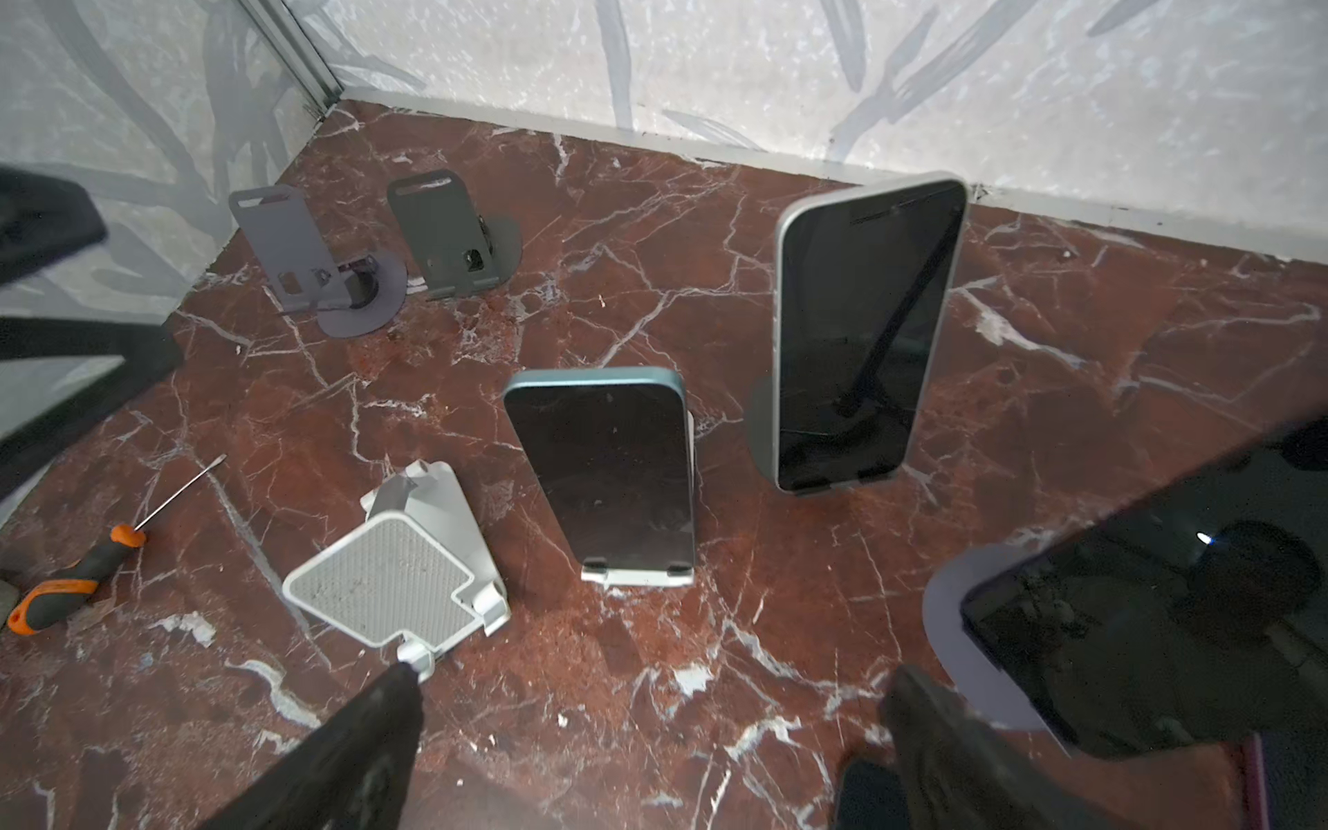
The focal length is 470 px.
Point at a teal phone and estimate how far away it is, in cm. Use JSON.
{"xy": [610, 474], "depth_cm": 20.6}
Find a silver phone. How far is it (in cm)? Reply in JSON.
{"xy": [862, 331], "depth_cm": 20.1}
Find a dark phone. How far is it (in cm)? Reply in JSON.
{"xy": [1164, 596], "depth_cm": 16.1}
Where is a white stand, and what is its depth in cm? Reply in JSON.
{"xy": [636, 575], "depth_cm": 28.2}
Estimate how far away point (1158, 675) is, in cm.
16.7
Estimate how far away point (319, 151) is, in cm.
49.5
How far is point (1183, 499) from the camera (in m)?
0.15
